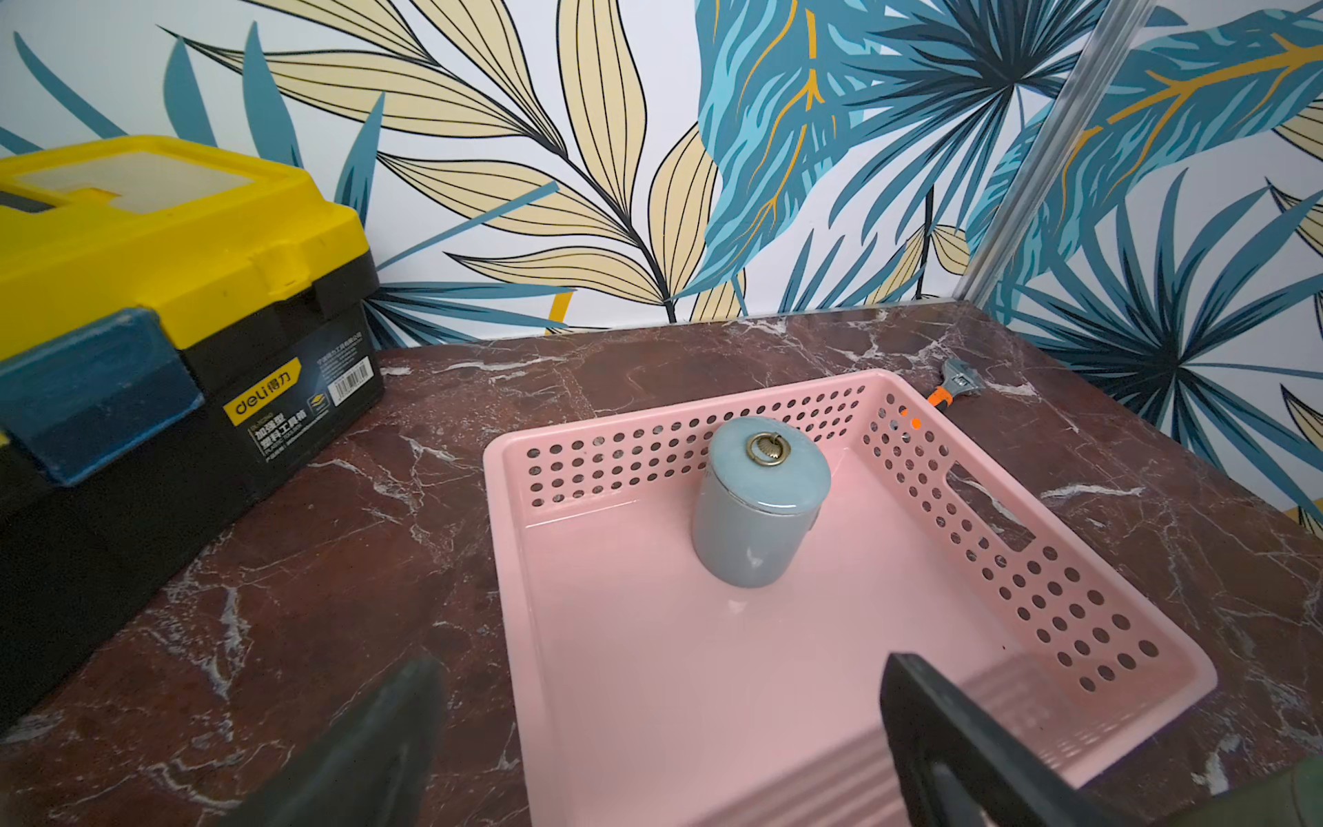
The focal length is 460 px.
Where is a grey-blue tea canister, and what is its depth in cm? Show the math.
Location: (765, 489)
Edges: (700, 489), (815, 517)
Size in pixels = √((815 - 700)² + (517 - 489)²) = 118 px
Physical size ≈ 7.3 cm
Distance = focal length × physical size / size in pixels = 460 × 7.3 / 118 = 28.5 cm
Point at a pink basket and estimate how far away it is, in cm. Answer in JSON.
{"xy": [695, 693], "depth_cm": 27.5}
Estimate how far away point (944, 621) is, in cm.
33.0
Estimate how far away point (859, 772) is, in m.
0.258
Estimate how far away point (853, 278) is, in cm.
69.1
